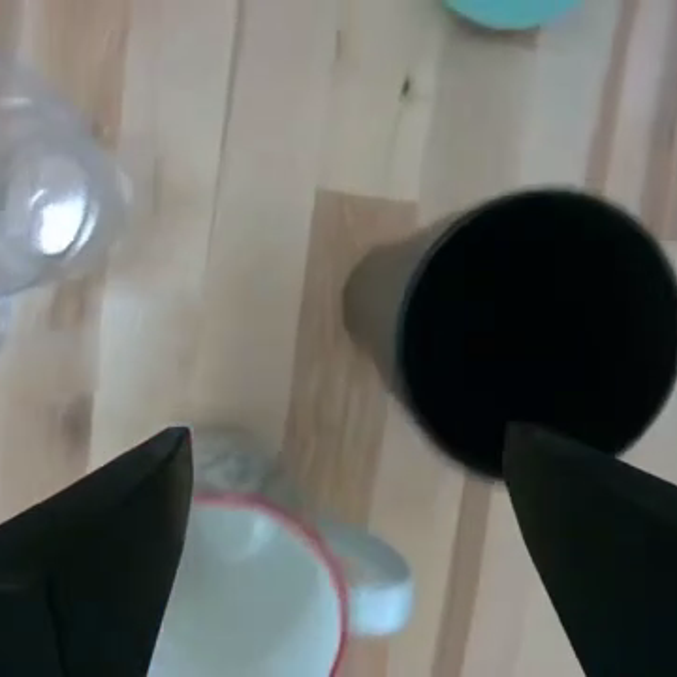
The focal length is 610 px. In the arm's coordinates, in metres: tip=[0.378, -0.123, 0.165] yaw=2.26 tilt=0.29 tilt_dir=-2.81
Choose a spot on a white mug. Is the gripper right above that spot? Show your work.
White mug: at (245, 593)
Spot straight below the gripper: (274, 358)
Error right in the image ~ -0.018 m
Error up in the image ~ -0.061 m
Image right, in the arm's axes = (cos(yaw), sin(yaw)) = (cos(2.26), sin(2.26)) = (-0.636, 0.772)
Image up, in the arm's axes = (-sin(yaw), cos(yaw)) = (-0.772, -0.636)
Move = error right * image right + error up * image up = -0.018 * (-0.636, 0.772) + (-0.061) * (-0.772, -0.636) = (0.059, 0.025) m
Goal = tip + move = (0.378, -0.123) + (0.059, 0.025) = (0.437, -0.098) m
Length of the move = sqrt(0.059**2 + 0.025**2) = 0.064 m
Lined up (within 0.02 m)? 0.064 >= 0.02, so no
